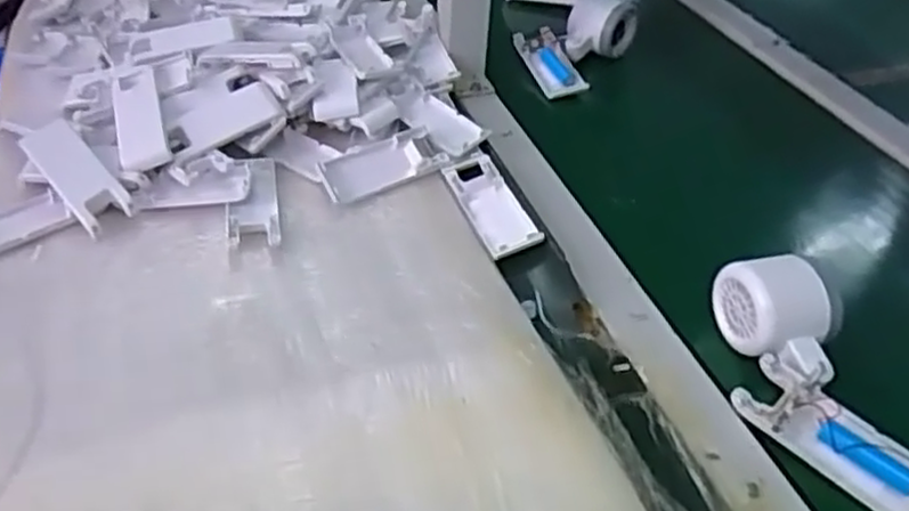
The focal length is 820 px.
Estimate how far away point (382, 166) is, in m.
0.65
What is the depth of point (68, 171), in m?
0.60
